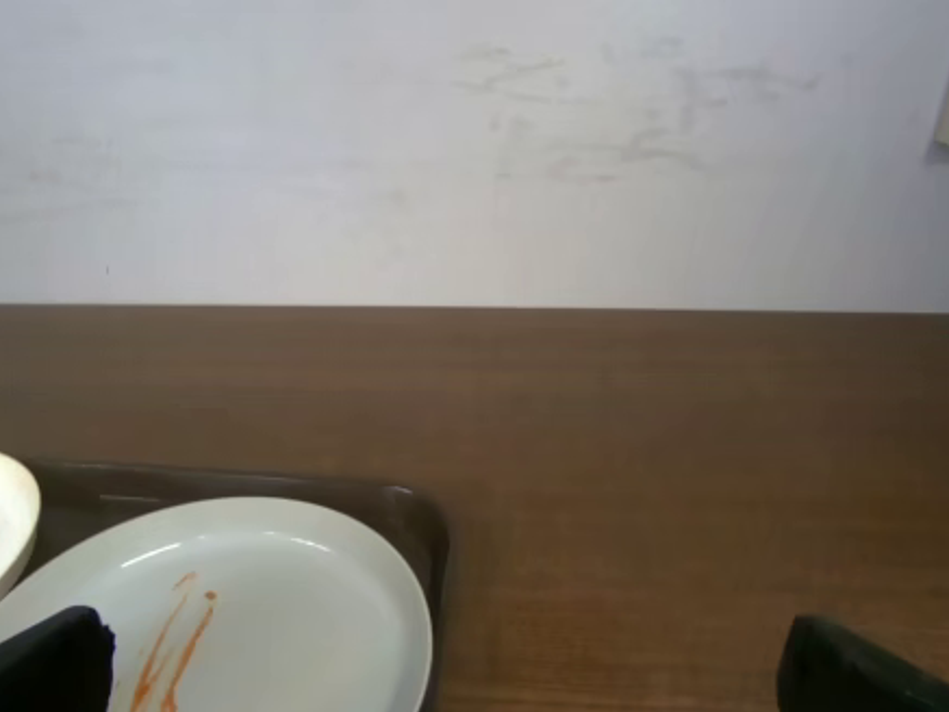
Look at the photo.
| end effector tip to the brown tray at (x=96, y=496) distance (millimetres) | 361 |
| distance, fingertips to the streaked plate at (x=257, y=598) (millimetres) | 252 |
